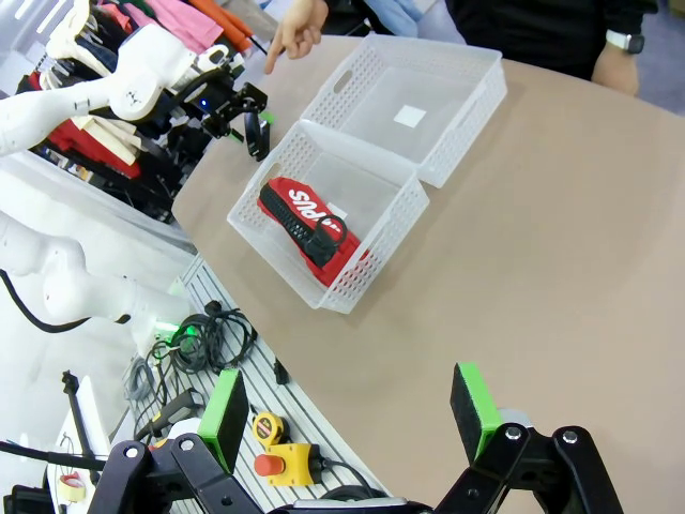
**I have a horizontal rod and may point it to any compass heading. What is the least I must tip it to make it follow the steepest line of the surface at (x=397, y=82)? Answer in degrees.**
1°.

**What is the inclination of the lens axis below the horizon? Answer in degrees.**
49°.

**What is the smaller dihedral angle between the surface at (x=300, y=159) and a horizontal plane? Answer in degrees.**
80°.

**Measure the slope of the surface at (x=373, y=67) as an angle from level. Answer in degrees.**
82°.

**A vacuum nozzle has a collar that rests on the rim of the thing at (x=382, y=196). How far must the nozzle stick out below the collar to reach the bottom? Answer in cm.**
7.3 centimeters.

